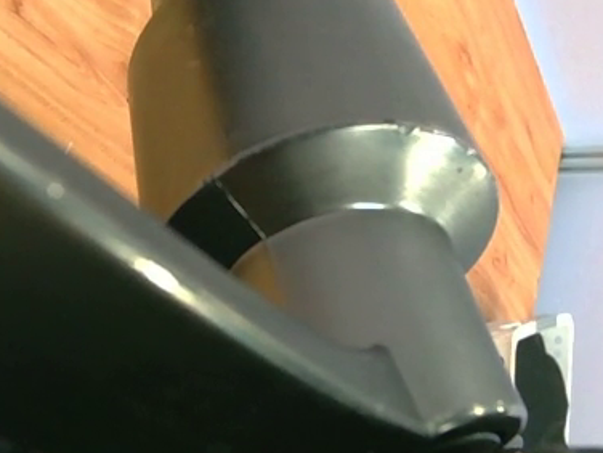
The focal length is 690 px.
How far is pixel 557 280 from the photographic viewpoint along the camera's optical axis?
0.997 meters

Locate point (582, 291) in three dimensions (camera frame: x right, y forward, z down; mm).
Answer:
(392, 969, 91)

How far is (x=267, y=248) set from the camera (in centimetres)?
6.5

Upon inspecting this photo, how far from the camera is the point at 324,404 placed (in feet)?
0.146

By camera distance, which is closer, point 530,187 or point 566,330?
point 566,330

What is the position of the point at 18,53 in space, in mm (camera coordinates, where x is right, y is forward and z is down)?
(-116, 281, -70)

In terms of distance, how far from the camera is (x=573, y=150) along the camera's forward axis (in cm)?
104.8

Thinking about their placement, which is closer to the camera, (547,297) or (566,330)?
(566,330)

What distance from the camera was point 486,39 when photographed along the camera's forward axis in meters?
0.734

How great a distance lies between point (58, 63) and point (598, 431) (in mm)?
821

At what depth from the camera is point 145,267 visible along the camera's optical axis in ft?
0.113

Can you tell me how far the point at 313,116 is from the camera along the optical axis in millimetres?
64

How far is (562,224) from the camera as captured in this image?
1.034 metres

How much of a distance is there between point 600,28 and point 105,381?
2.947ft

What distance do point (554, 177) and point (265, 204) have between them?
97.6cm

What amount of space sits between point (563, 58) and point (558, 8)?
3.45 inches

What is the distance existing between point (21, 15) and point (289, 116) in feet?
0.845

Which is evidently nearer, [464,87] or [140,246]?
[140,246]

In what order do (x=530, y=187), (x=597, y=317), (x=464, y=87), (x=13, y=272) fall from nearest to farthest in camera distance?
(x=13, y=272)
(x=464, y=87)
(x=530, y=187)
(x=597, y=317)

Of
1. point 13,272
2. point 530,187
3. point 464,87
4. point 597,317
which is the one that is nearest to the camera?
point 13,272

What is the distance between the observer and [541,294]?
0.996m

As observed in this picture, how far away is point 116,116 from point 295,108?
10.88 inches

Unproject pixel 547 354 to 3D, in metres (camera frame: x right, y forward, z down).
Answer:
(0.242, 0.682, 0.126)
